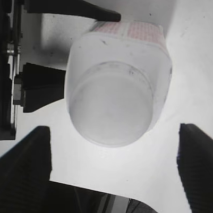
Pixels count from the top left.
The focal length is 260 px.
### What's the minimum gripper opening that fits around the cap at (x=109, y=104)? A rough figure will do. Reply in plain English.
I'd say 0.04m.

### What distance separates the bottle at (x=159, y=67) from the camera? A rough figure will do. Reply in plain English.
Close to 0.13m.

